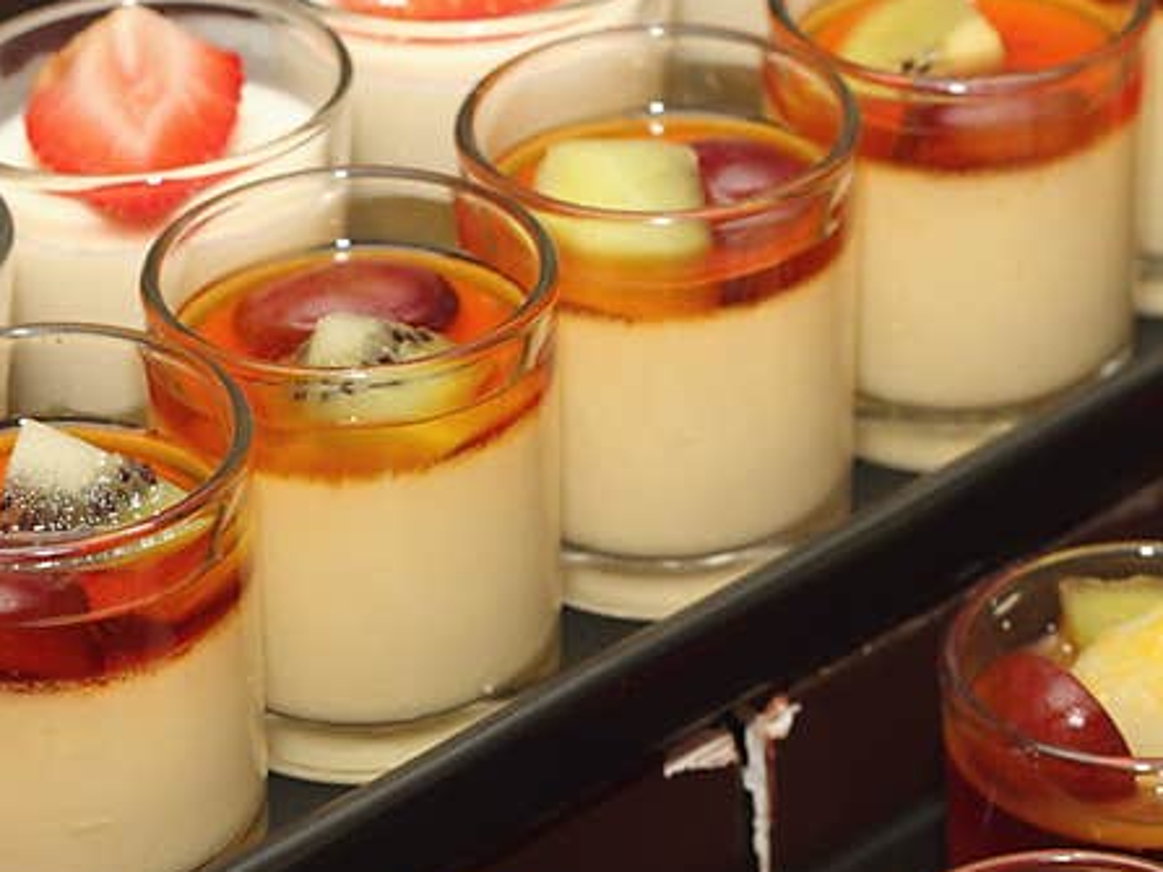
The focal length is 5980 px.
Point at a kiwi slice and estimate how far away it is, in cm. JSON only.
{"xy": [927, 35], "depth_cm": 81.4}
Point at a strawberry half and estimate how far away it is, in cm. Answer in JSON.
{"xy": [133, 108], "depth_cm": 78.4}
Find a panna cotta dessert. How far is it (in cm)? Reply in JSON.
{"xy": [66, 620], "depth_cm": 71.1}
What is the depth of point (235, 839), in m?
0.746
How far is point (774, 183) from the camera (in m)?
0.780
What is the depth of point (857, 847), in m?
0.833
